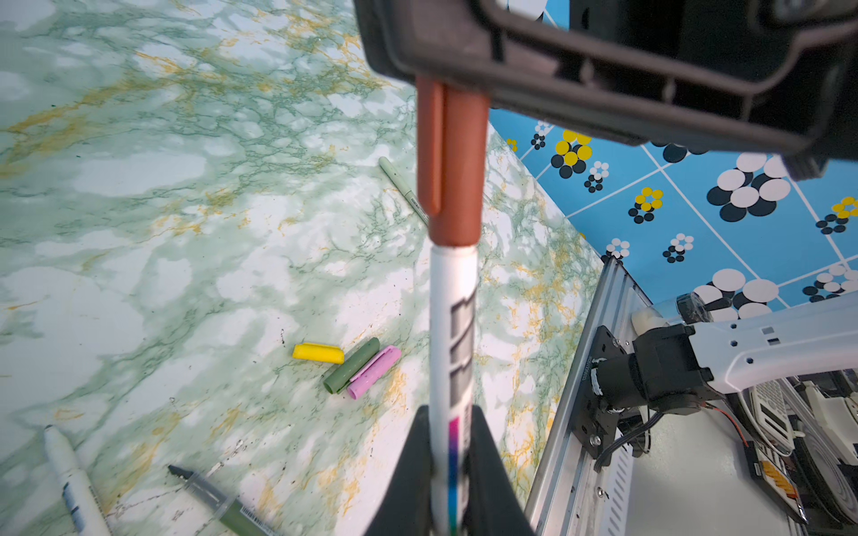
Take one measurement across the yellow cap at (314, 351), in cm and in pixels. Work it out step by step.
Actual size: about 4.0 cm
Edge pixels: (294, 349), (343, 356)
Size in the image = sqrt((343 - 294)^2 + (356 - 349)^2) = 49 px
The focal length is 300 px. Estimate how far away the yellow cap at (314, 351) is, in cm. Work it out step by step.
Distance = focal length * actual size / size in the image = 300 * 4.0 / 49 = 24.5 cm
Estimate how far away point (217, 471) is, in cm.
20.2
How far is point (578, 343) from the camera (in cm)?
47.1
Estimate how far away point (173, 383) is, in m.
0.208
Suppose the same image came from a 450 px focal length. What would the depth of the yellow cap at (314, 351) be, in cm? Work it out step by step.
Distance = focal length * actual size / size in the image = 450 * 4.0 / 49 = 36.7 cm
